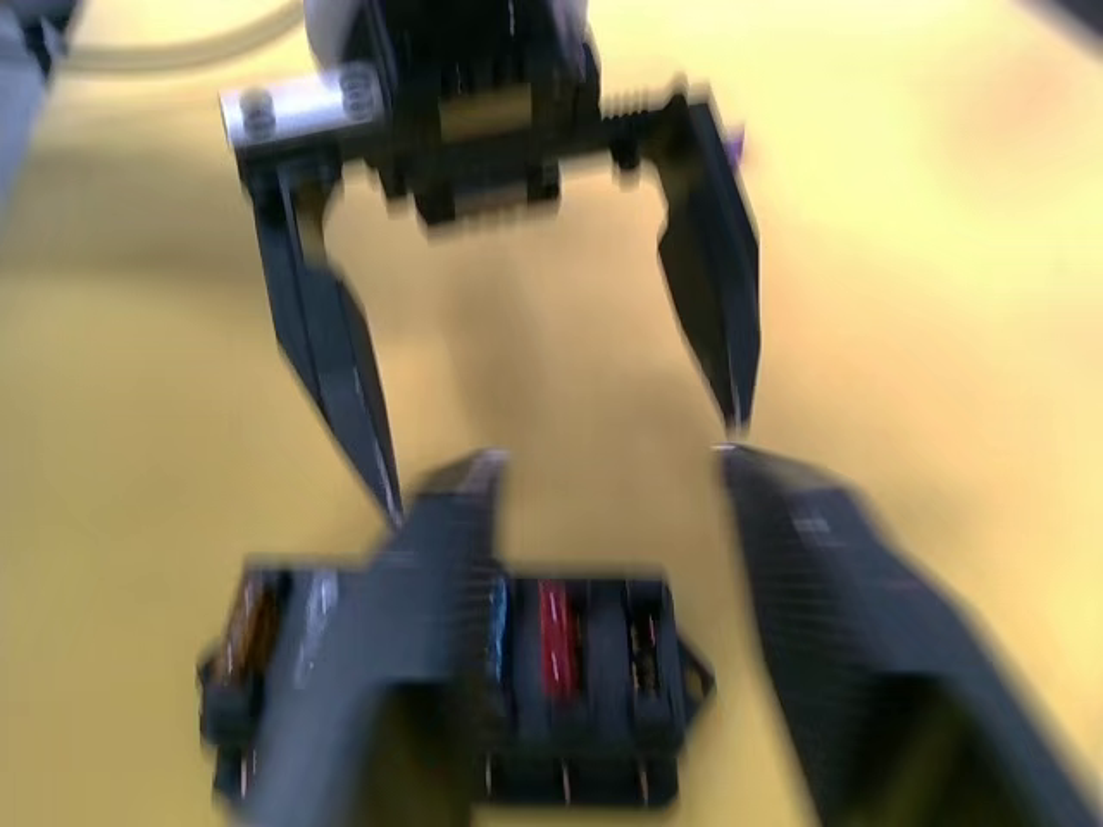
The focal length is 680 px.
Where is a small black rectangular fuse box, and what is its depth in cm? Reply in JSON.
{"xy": [595, 684], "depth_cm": 13.2}
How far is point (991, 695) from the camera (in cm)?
5.8
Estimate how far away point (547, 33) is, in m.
0.134
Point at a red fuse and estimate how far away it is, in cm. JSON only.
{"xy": [557, 615], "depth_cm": 13.7}
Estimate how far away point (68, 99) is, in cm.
31.7
